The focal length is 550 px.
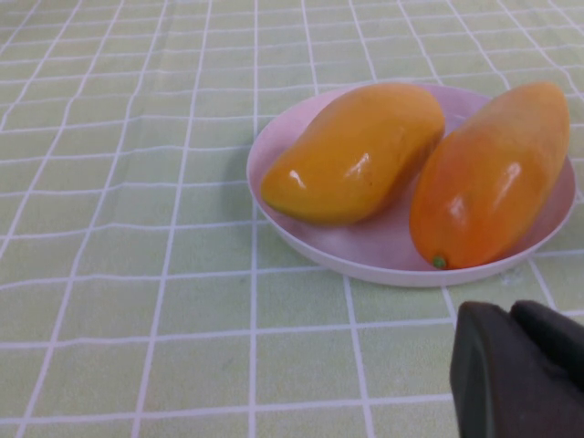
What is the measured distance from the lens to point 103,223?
12.62 inches

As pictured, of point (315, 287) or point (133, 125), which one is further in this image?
point (133, 125)

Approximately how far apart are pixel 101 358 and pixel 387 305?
134mm

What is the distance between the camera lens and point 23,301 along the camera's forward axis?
11.00 inches

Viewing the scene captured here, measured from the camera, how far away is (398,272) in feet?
0.824

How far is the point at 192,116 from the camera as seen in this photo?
15.85 inches

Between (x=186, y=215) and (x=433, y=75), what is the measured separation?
0.229 m

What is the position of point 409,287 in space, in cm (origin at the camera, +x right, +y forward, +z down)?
(5.9, 27.1, 3.0)

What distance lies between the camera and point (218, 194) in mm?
334

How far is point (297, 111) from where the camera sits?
364 mm

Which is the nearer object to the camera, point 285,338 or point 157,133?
point 285,338

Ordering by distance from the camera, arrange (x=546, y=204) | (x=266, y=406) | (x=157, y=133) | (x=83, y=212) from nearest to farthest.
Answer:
(x=266, y=406) < (x=546, y=204) < (x=83, y=212) < (x=157, y=133)

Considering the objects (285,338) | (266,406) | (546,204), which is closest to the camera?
(266,406)

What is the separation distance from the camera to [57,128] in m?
0.400

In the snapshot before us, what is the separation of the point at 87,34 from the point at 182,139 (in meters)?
0.217

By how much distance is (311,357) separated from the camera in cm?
24.5

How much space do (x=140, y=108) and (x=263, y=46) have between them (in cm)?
13.1

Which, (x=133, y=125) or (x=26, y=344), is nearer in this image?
(x=26, y=344)

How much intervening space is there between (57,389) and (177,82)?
274mm

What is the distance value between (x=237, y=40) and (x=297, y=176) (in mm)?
266

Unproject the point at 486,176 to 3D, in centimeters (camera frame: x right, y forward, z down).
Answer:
(8.8, 24.6, -2.2)

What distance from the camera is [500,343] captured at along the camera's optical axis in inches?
3.71

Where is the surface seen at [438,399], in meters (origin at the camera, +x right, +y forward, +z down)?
(0.061, 0.227, 0.071)
